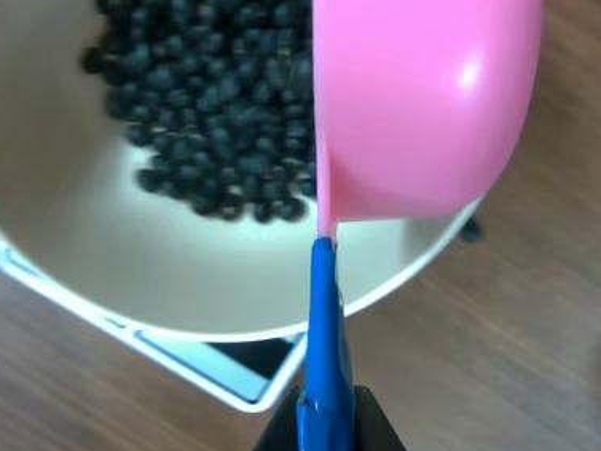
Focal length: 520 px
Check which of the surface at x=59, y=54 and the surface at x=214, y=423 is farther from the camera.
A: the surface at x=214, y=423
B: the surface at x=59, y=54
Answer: A
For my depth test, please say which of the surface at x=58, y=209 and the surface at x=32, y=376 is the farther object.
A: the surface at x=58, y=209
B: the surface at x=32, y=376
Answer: B
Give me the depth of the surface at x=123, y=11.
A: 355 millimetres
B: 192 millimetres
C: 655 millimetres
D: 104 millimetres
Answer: B
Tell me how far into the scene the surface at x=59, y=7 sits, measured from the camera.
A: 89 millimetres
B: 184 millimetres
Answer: B
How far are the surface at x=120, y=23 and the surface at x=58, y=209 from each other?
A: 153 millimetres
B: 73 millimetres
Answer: B
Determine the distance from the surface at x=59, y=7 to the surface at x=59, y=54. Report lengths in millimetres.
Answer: 16 millimetres
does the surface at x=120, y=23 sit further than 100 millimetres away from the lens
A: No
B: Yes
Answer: B
